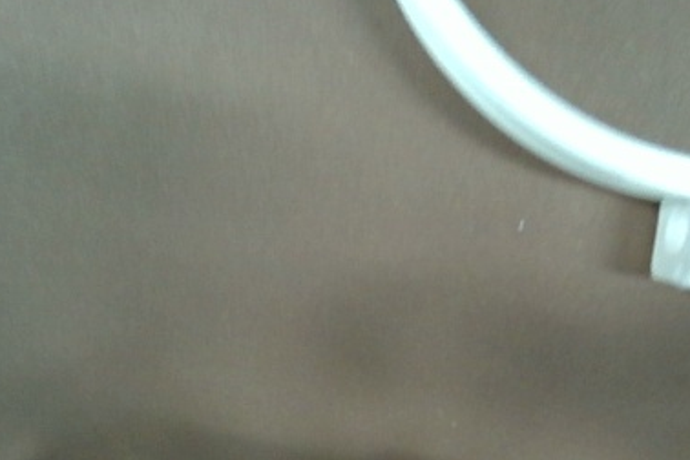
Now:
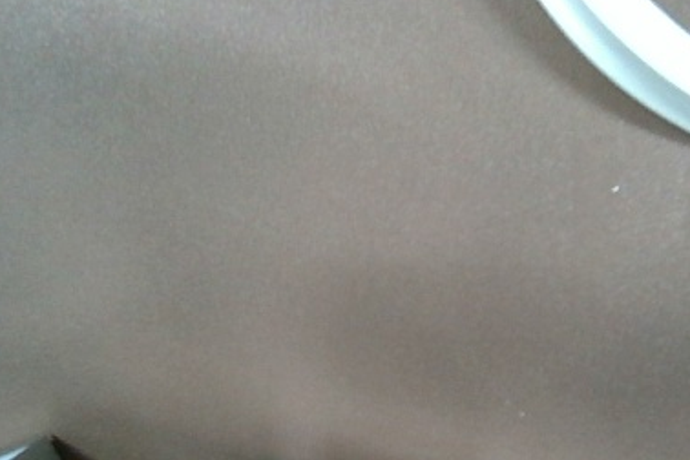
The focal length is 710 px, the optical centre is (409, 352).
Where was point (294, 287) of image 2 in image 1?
[248, 322]
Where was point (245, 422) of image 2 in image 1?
[210, 443]
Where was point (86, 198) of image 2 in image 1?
[60, 251]
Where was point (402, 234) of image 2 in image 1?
[340, 271]
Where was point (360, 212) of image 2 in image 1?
[302, 254]
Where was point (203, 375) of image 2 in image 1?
[171, 402]
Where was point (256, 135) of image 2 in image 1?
[207, 192]
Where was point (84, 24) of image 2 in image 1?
[53, 102]
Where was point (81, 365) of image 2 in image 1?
[61, 399]
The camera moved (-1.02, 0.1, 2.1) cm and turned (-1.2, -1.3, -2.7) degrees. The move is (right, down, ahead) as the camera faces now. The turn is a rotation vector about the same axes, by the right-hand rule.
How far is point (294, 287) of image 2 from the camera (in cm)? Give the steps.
Match in image 1: (248, 322)
Lens distortion: small
Without the rotation = (248, 322) rotated by (1.2, 1.3, 2.7) degrees = (267, 300)
Parallax in x = 267 - 294 = -27 px
Pixels from centre = 267 - 409 = -142 px
Depth = (focal length * move right - pixels from centre * move ahead) / parallax = (710 * (-1.02) - (-142) * 2.1) / (-27) = (-724.2 - (-298.2)) / (-27) = -426 / (-27) = 15.8 cm
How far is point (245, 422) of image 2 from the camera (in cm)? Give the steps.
Match in image 1: (210, 443)
Lens distortion: small
Without the rotation = (210, 443) rotated by (1.2, 1.3, 2.7) degrees = (224, 418)
Parallax in x = 224 - 245 = -21 px
Pixels from centre = 224 - 409 = -185 px
Depth = (focal length * move right - pixels from centre * move ahead) / parallax = (710 * (-1.02) - (-185) * 2.1) / (-21) = (-724.2 - (-388.5)) / (-21) = -335.7 / (-21) = 16.0 cm
